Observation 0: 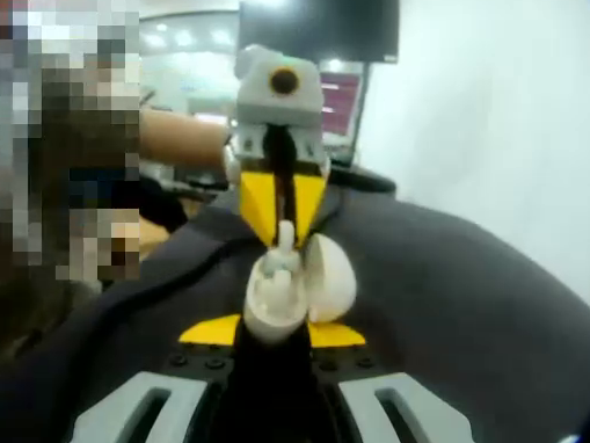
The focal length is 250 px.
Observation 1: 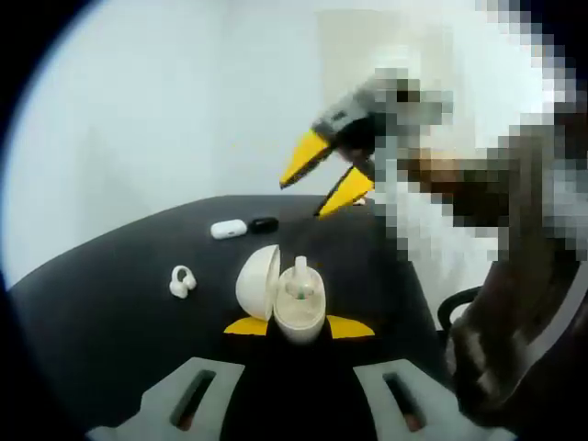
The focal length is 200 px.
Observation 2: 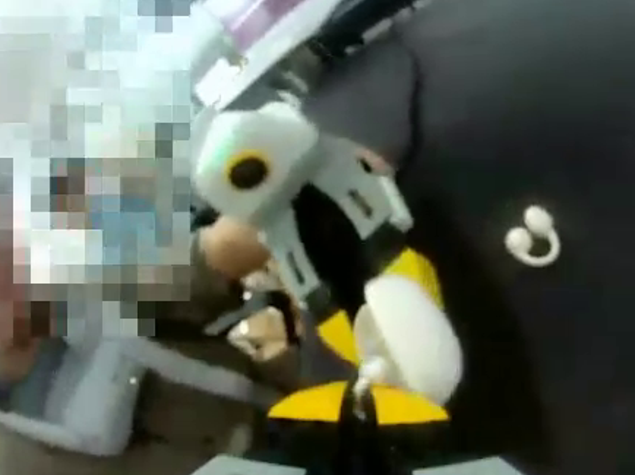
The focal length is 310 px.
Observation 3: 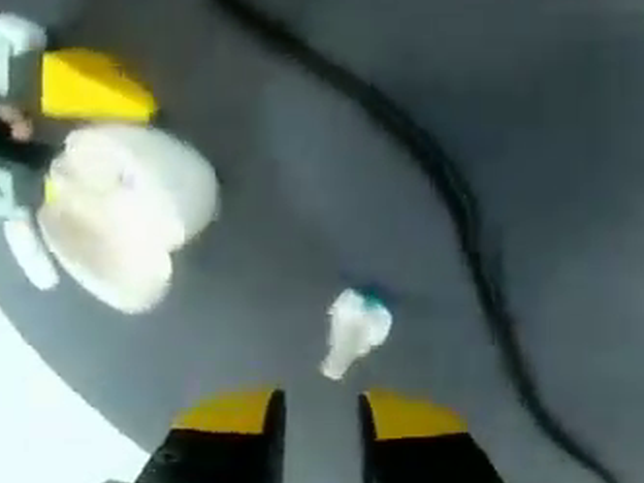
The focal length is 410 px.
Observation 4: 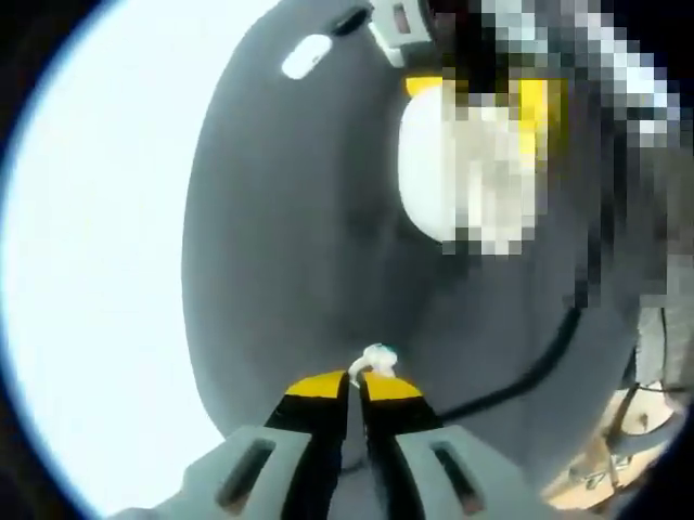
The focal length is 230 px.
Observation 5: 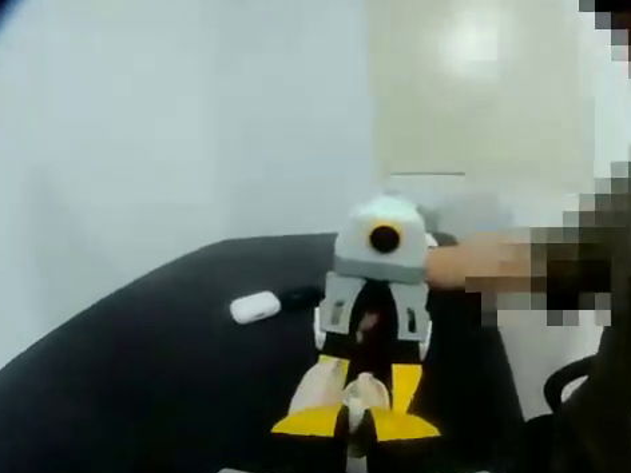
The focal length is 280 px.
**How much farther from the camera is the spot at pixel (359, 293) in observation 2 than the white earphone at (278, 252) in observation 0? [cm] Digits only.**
4.5

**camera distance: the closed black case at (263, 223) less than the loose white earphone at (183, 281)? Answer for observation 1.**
No

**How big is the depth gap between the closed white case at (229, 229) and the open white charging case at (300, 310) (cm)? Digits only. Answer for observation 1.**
19.2

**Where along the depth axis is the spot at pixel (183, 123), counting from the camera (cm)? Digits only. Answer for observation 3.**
13.2

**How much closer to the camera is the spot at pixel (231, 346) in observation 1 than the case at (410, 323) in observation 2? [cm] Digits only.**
3.1

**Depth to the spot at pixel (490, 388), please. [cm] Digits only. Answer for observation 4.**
9.5

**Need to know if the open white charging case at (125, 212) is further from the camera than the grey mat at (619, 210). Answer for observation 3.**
Yes

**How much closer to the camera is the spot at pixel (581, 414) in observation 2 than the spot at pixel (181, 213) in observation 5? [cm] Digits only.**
63.4

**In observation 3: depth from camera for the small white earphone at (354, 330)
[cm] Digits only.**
13.0

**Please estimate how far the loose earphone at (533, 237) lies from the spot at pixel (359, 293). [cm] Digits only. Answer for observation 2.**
9.8

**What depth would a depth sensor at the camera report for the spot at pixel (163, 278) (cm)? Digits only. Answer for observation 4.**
40.7

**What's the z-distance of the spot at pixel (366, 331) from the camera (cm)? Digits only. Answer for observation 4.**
14.0

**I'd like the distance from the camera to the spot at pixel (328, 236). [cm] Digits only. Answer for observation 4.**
15.5

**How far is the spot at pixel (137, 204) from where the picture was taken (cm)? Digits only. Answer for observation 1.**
44.2

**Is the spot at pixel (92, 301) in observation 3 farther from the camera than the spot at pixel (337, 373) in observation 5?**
Yes

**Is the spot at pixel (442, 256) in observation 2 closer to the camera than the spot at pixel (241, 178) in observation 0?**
No

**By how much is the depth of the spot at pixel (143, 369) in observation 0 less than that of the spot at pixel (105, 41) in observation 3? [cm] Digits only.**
5.3

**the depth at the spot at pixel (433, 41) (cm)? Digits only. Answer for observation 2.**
32.2

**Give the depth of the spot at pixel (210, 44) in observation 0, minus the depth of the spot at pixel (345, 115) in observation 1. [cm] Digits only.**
196.8

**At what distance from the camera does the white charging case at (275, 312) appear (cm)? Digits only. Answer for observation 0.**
9.2

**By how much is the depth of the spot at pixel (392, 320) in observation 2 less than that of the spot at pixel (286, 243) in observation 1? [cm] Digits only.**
16.0

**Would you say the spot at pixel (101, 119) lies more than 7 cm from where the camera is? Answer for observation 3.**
Yes

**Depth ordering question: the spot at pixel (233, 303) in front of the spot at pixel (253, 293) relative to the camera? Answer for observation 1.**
No

